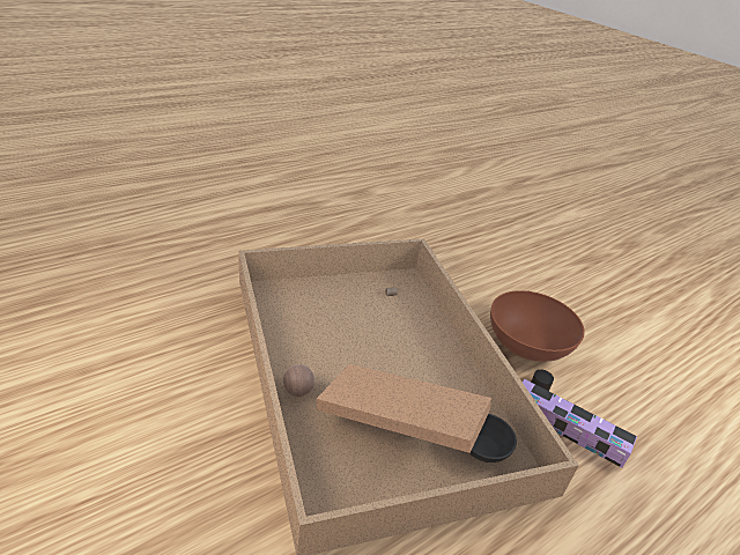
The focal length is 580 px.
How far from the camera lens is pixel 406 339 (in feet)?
3.604

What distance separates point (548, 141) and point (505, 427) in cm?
142.1

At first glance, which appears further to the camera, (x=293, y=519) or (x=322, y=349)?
(x=322, y=349)

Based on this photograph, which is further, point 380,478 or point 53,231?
point 53,231

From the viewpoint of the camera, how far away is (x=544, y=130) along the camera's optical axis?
84.84 inches

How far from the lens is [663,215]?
1.680m

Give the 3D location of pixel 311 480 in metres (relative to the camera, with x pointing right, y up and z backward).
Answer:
(-0.084, -0.291, -0.826)

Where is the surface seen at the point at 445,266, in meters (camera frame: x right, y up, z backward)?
(0.174, 0.025, -1.325)

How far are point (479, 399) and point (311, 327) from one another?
0.369m

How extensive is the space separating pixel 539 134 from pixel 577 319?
118.3 centimetres

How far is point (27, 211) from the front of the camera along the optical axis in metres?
1.304

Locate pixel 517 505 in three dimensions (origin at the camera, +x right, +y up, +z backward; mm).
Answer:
(213, -329, -832)

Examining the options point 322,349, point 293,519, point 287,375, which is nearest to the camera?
point 293,519

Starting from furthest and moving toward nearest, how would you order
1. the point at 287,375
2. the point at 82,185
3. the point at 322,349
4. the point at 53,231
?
the point at 82,185, the point at 53,231, the point at 322,349, the point at 287,375

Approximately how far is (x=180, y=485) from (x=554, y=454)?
53.8 cm

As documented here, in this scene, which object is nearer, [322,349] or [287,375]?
[287,375]

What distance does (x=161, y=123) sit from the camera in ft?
5.867

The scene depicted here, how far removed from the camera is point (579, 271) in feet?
4.520

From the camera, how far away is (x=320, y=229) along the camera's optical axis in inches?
54.76

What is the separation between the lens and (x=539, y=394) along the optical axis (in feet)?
3.187

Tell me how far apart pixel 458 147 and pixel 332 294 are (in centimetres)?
94.4

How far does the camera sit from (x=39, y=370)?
934 mm

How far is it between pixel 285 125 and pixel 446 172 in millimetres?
563
